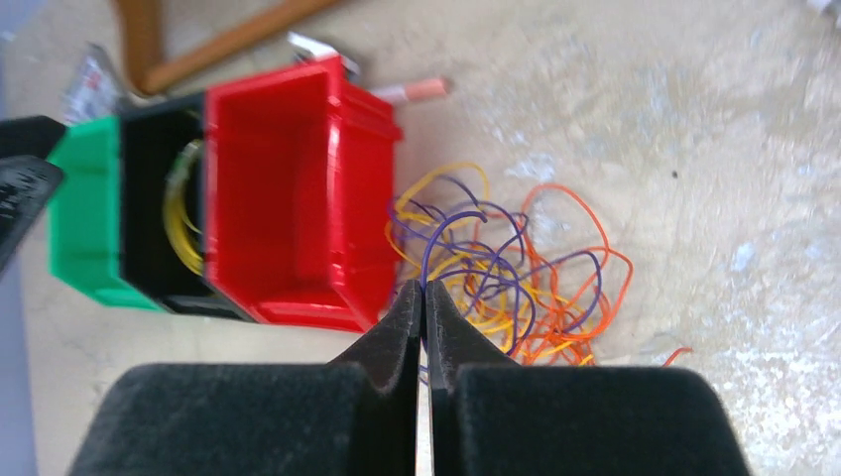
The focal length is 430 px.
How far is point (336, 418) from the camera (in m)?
0.032
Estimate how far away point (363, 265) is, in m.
0.276
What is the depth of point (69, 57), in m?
0.562
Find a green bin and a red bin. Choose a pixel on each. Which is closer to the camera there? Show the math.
Green bin: at (85, 154), depth ~ 41.6 cm
Red bin: at (301, 134), depth ~ 36.8 cm
Comparison: 36.8 < 41.6
Answer: red bin
